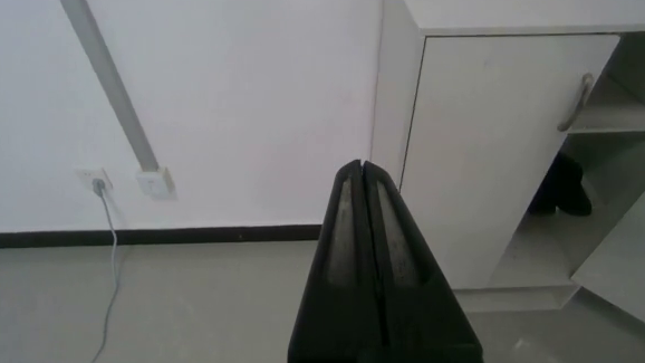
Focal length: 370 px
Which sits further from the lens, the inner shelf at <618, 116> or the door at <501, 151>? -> inner shelf
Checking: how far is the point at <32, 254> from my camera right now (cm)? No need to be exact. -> 118
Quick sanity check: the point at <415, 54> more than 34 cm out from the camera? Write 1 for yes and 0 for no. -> 1
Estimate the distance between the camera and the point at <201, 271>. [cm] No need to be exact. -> 111
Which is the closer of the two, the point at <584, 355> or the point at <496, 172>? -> point at <496, 172>
